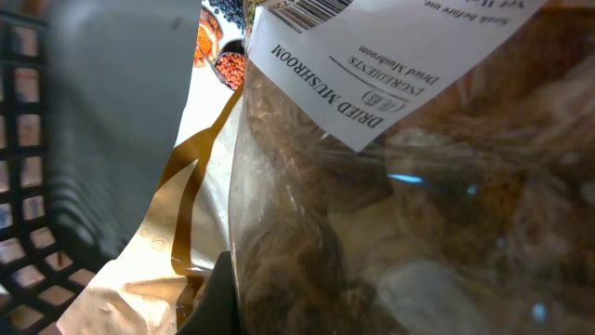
[request] Let me know whether the spot at pixel (x=20, y=206) is farther from the camera than 10 centimeters.
[reply] Yes
[request] Checking: how far is the spot at pixel (x=43, y=30) from my camera right now?
[reply] 21.7 centimeters
[request] Distance of the spot at pixel (x=123, y=97) from the lens?
[reply] 23.7 centimeters
[request] Depth to the spot at pixel (x=167, y=158), please.
[reply] 24.0 centimeters
[request] The spot at pixel (x=165, y=152) is how far from the camera?
[reply] 23.9 centimeters
[request] Roughly how far is the spot at pixel (x=167, y=158) from the spot at pixel (x=43, y=30) in the actual scene?
[reply] 12.5 centimeters
